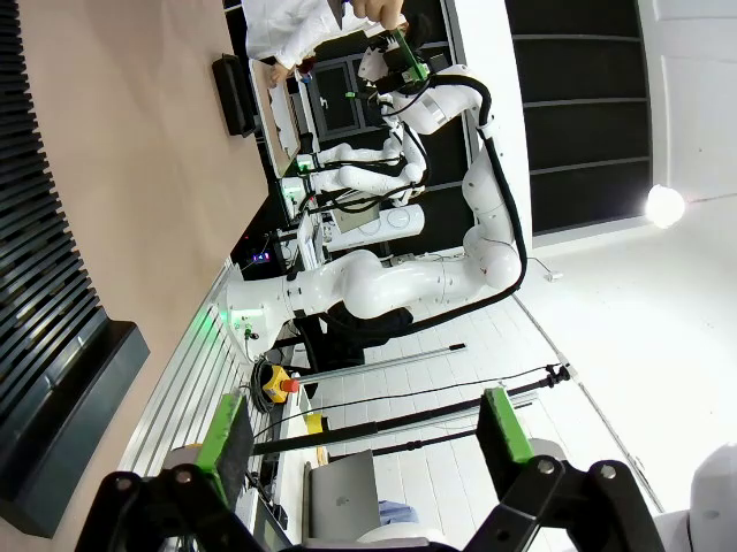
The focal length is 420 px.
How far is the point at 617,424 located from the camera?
2744mm

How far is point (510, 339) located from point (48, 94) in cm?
413.5

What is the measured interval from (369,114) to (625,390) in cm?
399.5

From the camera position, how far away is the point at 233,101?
761mm

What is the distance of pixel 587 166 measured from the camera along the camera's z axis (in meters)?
4.940

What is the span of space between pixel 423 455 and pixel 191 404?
273.8 centimetres

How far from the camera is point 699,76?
3.365m

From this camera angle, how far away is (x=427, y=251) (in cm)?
541.3

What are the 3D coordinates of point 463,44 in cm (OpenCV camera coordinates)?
(106.3, -265.3, 403.0)

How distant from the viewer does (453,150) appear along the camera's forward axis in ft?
15.854

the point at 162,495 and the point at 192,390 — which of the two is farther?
the point at 192,390

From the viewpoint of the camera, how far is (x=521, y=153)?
15.246 ft

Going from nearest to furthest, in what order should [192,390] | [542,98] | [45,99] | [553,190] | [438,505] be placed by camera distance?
[45,99] → [192,390] → [438,505] → [542,98] → [553,190]

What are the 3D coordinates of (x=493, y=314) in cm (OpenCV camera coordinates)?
(136.3, 35.1, 437.9)

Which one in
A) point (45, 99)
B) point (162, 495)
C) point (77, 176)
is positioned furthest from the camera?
point (77, 176)

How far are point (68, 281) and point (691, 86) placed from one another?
5.889m

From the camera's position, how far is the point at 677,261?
4.264 m

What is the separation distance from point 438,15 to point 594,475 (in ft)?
16.804

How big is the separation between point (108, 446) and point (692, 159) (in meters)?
6.046

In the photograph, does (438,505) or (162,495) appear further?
(438,505)

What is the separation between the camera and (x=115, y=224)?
346 mm

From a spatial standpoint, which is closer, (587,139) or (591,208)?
(587,139)

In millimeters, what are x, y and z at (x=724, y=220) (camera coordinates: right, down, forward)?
(4455, -776, 3771)
